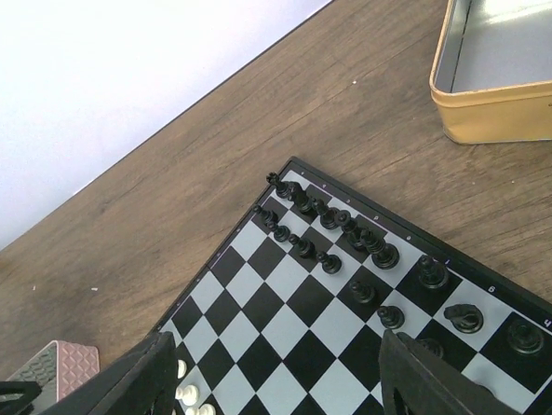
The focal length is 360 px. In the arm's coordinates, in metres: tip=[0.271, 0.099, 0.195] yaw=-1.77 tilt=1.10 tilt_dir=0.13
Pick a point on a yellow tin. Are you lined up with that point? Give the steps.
Yellow tin: at (502, 78)
Going straight down, the gripper lands at: (438, 411)
Offset right in the picture ≈ 0.106 m
Offset up in the picture ≈ 0.239 m
Picture right, in the arm's axes = (cos(yaw), sin(yaw)) = (cos(-1.77), sin(-1.77)) = (-0.198, -0.980)
Picture up, in the arm's axes = (-sin(yaw), cos(yaw)) = (0.980, -0.198)
Move = offset right · picture right + offset up · picture up = 0.106 · (-0.198, -0.980) + 0.239 · (0.980, -0.198) = (0.213, -0.151) m
New position = tip + move = (0.271, 0.099) + (0.213, -0.151) = (0.484, -0.052) m
Distance to move = √(0.213² + (-0.151)²) = 0.261 m
Lined up (within 0.02 m)? 0.261 ≥ 0.02, so no
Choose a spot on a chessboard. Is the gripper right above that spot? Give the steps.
Chessboard: at (278, 325)
Going straight down, the gripper lands at: (438, 411)
Offset right in the picture ≈ -0.105 m
Offset up in the picture ≈ 0.066 m
Picture right, in the arm's axes = (cos(yaw), sin(yaw)) = (cos(-1.77), sin(-1.77)) = (-0.198, -0.980)
Picture up, in the arm's axes = (-sin(yaw), cos(yaw)) = (0.980, -0.198)
Move = offset right · picture right + offset up · picture up = -0.105 · (-0.198, -0.980) + 0.066 · (0.980, -0.198) = (0.085, 0.090) m
New position = tip + move = (0.271, 0.099) + (0.085, 0.090) = (0.356, 0.189) m
Distance to move = √(0.085² + 0.090²) = 0.124 m
Lined up (within 0.02 m)? 0.124 ≥ 0.02, so no
